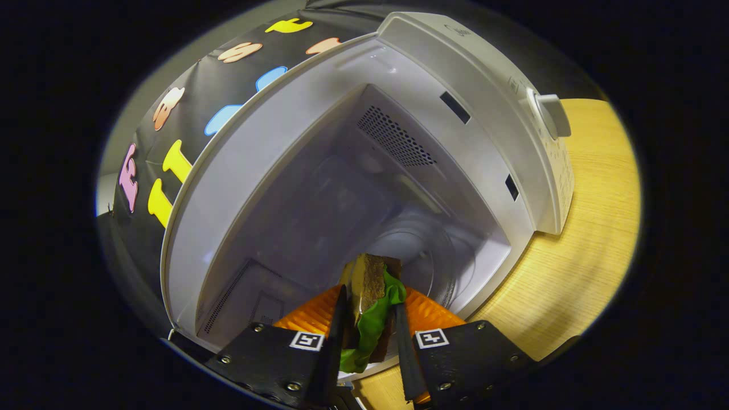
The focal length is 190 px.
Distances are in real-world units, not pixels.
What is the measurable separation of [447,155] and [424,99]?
0.036 metres

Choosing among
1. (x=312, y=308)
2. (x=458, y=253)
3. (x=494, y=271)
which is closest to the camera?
(x=312, y=308)

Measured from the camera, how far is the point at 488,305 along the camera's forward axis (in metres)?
0.127

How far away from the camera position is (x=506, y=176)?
0.097 m

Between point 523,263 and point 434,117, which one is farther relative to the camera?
point 523,263

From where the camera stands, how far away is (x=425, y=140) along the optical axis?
89 millimetres

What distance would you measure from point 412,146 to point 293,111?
72mm

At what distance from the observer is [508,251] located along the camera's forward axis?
118 millimetres

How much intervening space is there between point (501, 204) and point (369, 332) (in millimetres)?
122

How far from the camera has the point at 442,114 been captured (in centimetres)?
7.6

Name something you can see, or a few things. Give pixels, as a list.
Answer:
- white microwave (502, 113)
- glass turntable (425, 256)
- round knob (551, 113)
- sandwich (371, 291)
- light wooden table (586, 240)

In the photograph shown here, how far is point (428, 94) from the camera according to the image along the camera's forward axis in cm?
7.1

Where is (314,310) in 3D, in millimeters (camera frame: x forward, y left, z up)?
(91, 32, -66)

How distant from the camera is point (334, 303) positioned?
10.3cm

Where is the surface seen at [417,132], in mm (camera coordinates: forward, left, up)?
(86, -25, 47)

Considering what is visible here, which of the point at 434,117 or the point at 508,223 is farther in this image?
the point at 508,223

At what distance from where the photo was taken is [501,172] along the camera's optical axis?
9.5cm
